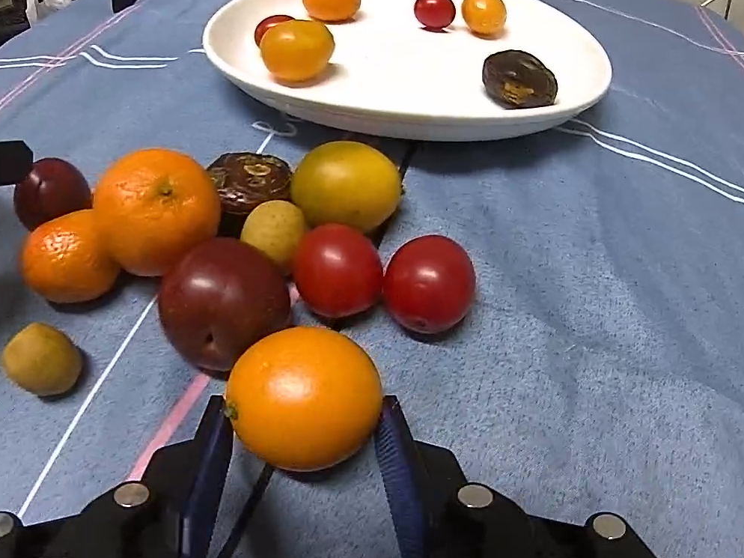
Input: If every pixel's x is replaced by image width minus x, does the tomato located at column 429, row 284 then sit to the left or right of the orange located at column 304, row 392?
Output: left
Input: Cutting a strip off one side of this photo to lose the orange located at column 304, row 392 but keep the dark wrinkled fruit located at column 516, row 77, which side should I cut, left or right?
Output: left
